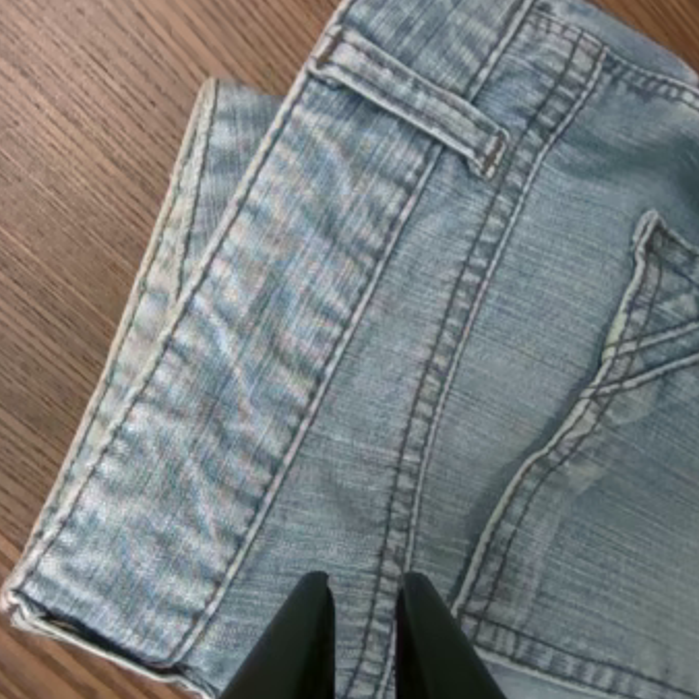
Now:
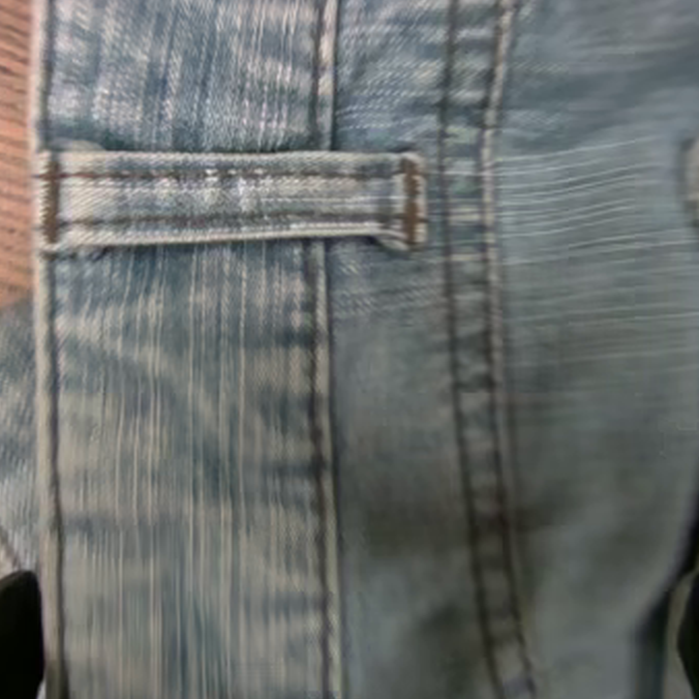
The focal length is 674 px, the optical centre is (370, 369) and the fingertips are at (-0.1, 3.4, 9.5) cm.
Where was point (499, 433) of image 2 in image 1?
[474, 302]
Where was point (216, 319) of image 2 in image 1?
[372, 151]
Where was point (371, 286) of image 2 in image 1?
[452, 183]
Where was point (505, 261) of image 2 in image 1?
[522, 216]
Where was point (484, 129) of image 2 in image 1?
[545, 143]
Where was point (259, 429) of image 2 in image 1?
[364, 216]
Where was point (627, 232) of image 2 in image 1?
[592, 235]
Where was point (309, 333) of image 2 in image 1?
[411, 186]
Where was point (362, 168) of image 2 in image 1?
[480, 121]
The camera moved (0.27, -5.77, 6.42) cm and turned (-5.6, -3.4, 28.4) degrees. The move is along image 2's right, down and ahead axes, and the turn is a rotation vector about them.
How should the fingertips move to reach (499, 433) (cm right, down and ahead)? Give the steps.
Same point in image 1: (474, 302)
Lens distortion: small
Corrected for the turn = (474, 302) rotated by (5.6, 3.4, -28.4) degrees = (454, 184)
Disparity in y = 184 - 433 = -249 px
Pixels from centre = 184 - 369 = -185 px
Depth = (focal length * move down - pixels from centre * move ahead) / disparity = (674 * (-5.77) - (-185) * 6.42) / (-249) = (-3888.98 - (-1187.7)) / (-249) = -2701.28 / (-249) = 10.8 cm
Right of the camera = (x - centre x) * depth / focal length = (499 - 370) * 10.8 / 674 = 2.1 cm
Down from the camera = (y - centre y) * depth / focal length = (433 - 369) * 10.8 / 674 = 1.0 cm
From the fingertips = (right, down, depth) - fingertips = (2.1, 1.0, 10.8) - (-0.1, 3.4, 9.5) = (2.2, -2.4, 1.3) cm
Between the fingers? no
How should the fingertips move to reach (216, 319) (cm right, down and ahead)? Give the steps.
Same point in image 1: (372, 151)
Lens distortion: small
Corrected for the turn = (372, 151) rotated by (5.6, 3.4, -28.4) degrees = (287, 96)
Disparity in y = 96 - 319 = -223 px
Pixels from centre = 96 - 369 = -273 px
Depth = (focal length * move down - pixels from centre * move ahead) / disparity = (674 * (-5.77) - (-273) * 6.42) / (-223) = (-3888.98 - (-1752.66)) / (-223) = -2136.32 / (-223) = 9.6 cm
Right of the camera = (x - centre x) * depth / focal length = (216 - 370) * 9.6 / 674 = -2.2 cm
Down from the camera = (y - centre y) * depth / focal length = (319 - 369) * 9.6 / 674 = -0.7 cm
From the fingertips = (right, down, depth) - fingertips = (-2.2, -0.7, 9.6) - (-0.1, 3.4, 9.5) = (-2.1, -4.1, 0.1) cm
Between the fingers? no
